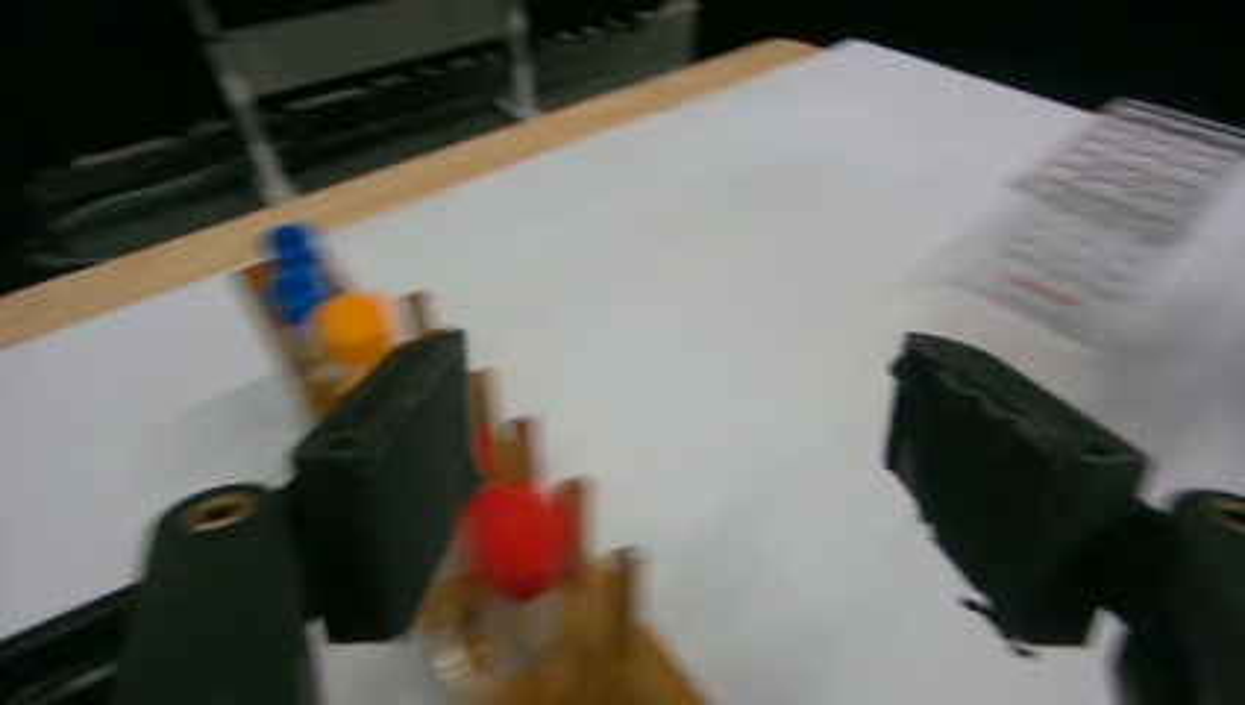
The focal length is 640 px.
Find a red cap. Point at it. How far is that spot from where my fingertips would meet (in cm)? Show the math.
Where the fingertips would meet: pixel (677, 396), depth ≈ 11.4 cm
Red cap: pixel (515, 533), depth ≈ 16.6 cm
Ahead = object depth − fingertip depth = 16.6 − 11.4 = 5.2 cm
Right of the fingertips ≈ -3.8 cm
Down from the fingertips ≈ 3.9 cm
Distance = √(ahead² + right² + down²) = √(5.2² + (-3.8)² + 3.9²) = 7.5 cm
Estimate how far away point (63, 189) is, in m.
1.676
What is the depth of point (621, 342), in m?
0.355
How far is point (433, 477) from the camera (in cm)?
8.4
